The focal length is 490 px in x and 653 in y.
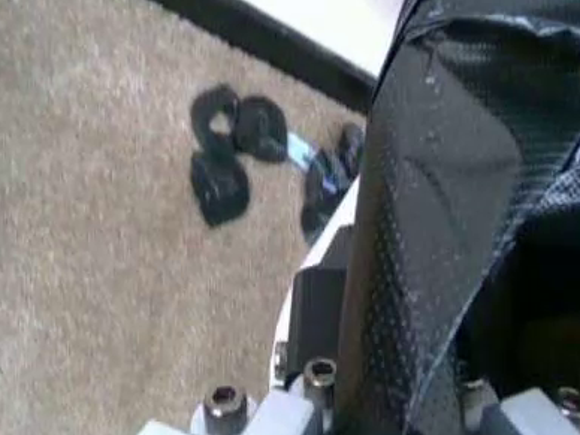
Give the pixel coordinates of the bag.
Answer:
(549, 120)

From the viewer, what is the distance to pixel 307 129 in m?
0.587

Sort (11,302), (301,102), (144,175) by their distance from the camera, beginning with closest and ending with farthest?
(11,302) → (144,175) → (301,102)

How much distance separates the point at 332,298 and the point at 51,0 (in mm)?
467

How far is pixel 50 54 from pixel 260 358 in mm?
296

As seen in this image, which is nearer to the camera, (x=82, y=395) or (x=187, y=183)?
(x=82, y=395)

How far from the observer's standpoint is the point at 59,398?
15.73 inches

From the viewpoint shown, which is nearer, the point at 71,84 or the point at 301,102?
the point at 71,84

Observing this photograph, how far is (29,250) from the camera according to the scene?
16.62 inches

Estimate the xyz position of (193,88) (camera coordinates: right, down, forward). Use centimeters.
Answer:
(-10.2, -10.2, 53.4)

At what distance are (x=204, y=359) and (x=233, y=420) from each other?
38.7 centimetres

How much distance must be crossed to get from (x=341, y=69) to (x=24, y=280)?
36.7 centimetres

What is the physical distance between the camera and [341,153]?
1.926ft

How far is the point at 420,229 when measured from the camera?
87 mm

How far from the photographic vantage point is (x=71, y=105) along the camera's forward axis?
1.548ft

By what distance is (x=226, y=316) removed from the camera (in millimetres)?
485

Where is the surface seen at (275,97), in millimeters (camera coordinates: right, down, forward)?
(-15, -104, 578)

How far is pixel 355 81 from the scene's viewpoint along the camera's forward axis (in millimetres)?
585
